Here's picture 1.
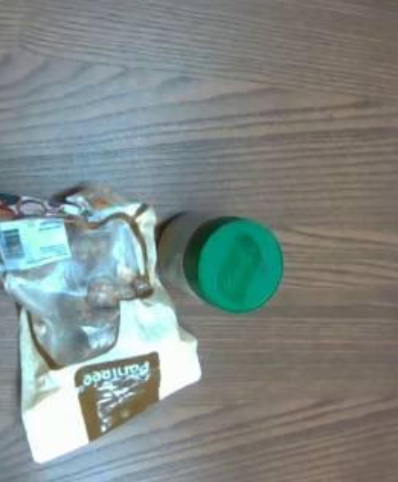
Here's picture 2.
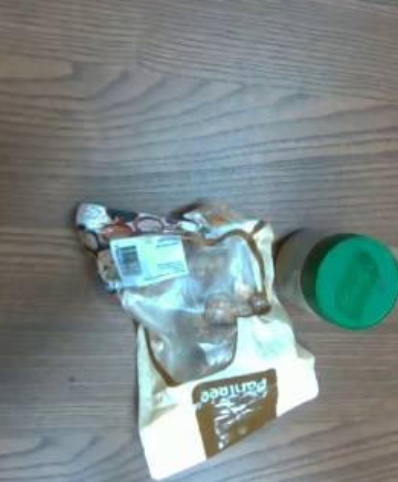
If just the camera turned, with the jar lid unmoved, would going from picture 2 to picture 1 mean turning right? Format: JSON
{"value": "yes"}
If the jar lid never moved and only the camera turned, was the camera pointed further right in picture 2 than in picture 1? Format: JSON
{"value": "no"}
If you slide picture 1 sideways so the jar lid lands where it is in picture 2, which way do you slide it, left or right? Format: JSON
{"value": "right"}
